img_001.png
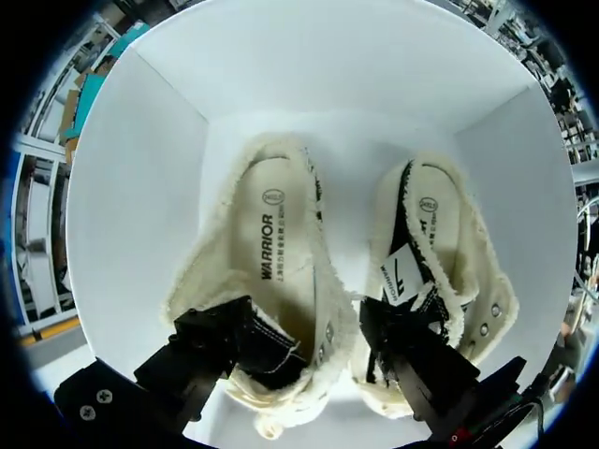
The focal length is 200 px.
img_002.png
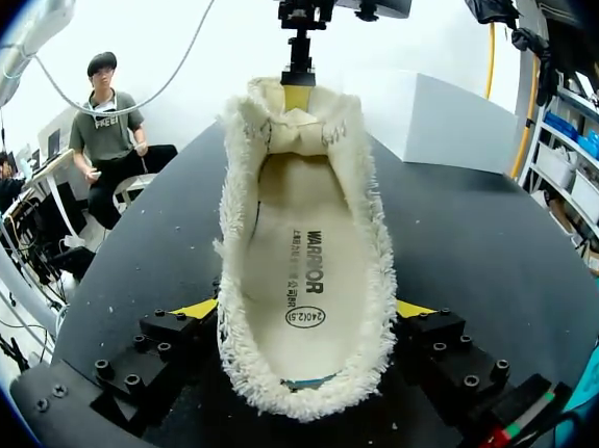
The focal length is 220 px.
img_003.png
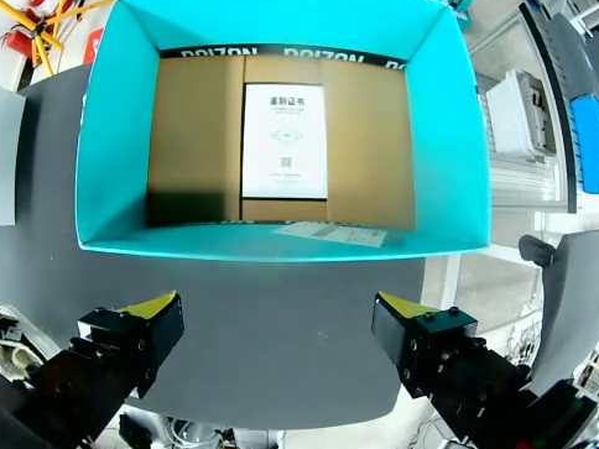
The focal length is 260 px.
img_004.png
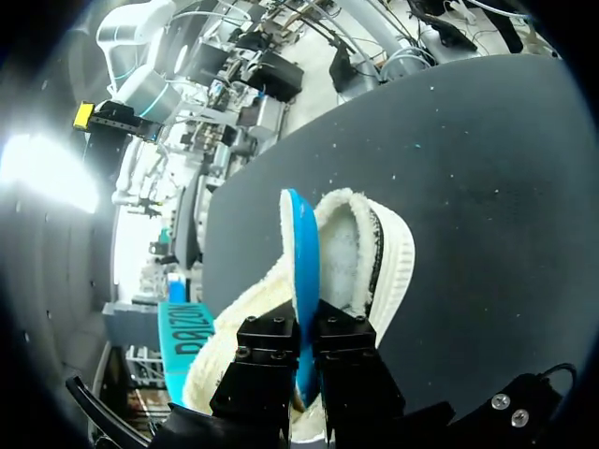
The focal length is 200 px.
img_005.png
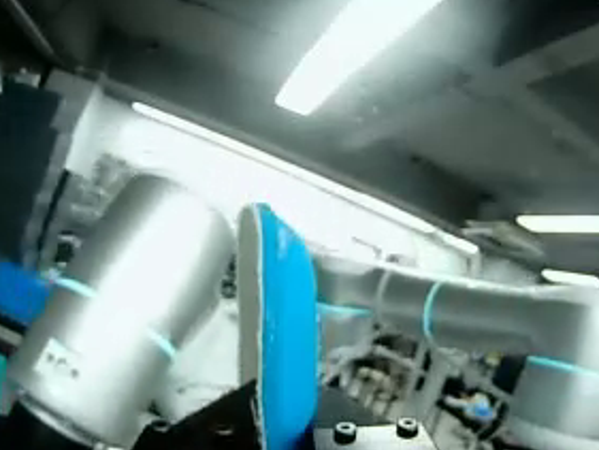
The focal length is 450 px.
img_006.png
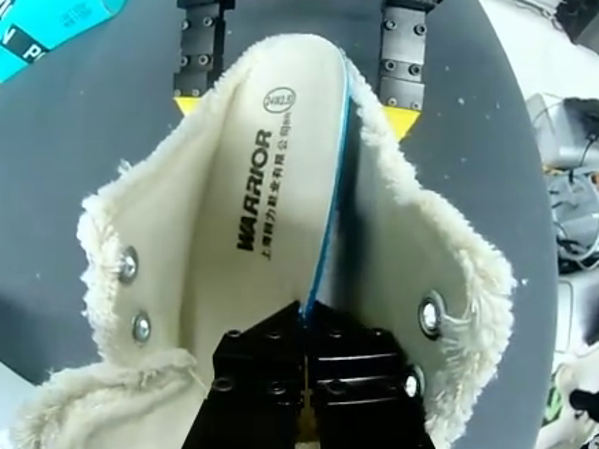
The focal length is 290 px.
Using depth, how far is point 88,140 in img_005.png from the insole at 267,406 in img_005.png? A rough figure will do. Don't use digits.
Five thousand one hundred fifty millimetres
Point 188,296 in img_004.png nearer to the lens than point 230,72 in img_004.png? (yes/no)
Yes
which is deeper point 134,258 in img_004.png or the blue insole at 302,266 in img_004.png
Point 134,258 in img_004.png
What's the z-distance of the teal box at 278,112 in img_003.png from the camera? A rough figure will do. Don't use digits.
Three hundred thirty-three millimetres
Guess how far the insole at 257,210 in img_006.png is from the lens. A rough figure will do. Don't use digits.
One hundred eighteen millimetres
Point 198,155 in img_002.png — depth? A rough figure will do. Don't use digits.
Three hundred fifteen millimetres
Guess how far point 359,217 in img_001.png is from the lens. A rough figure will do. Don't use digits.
One hundred seventy-two millimetres
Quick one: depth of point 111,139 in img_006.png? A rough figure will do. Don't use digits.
One hundred seventy-seven millimetres
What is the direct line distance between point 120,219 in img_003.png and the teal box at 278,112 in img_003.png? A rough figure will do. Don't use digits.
Two hundred forty-eight millimetres
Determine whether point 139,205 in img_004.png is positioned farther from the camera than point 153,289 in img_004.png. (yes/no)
No
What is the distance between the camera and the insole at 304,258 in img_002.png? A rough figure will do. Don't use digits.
One hundred twenty-nine millimetres
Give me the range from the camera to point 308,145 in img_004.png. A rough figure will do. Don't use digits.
Two hundred forty-six millimetres
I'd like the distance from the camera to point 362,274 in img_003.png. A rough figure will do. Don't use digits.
Three hundred sixty-three millimetres
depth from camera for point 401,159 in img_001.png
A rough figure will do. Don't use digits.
One hundred sixty-nine millimetres
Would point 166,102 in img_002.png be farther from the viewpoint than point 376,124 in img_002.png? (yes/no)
Yes
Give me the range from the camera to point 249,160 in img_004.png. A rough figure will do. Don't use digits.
Two thousand one hundred seventy-eight millimetres
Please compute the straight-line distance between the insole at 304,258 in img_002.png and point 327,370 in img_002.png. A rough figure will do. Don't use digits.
Sixty-seven millimetres
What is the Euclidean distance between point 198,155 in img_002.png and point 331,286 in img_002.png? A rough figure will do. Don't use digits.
Three hundred six millimetres
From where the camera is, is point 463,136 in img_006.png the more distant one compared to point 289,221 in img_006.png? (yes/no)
Yes
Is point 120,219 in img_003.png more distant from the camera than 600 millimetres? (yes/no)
No
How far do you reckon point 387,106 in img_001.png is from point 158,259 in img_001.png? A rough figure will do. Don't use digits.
Two hundred forty-five millimetres
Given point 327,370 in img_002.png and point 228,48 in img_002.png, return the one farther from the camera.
Point 228,48 in img_002.png
